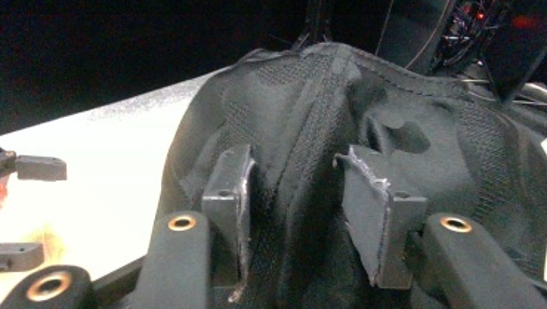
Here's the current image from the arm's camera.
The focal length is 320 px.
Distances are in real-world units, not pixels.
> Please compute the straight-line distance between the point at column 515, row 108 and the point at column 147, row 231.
189.9 cm
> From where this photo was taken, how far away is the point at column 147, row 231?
35.9 cm
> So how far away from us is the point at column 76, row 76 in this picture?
98.6 cm
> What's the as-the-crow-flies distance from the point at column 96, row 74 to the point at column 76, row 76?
6.0 cm
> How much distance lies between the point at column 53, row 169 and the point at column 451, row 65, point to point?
191.6 cm
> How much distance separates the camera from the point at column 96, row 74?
102.2 cm
